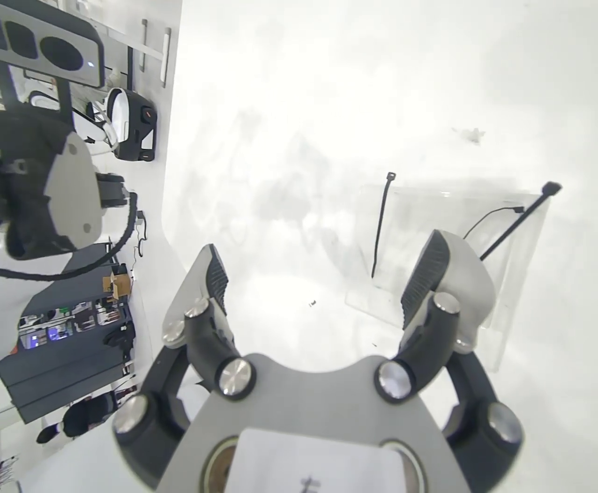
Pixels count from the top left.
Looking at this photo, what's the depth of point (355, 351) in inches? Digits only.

8.0

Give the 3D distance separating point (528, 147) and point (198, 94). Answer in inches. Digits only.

17.1

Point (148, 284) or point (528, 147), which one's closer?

point (528, 147)

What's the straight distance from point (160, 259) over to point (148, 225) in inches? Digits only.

23.0

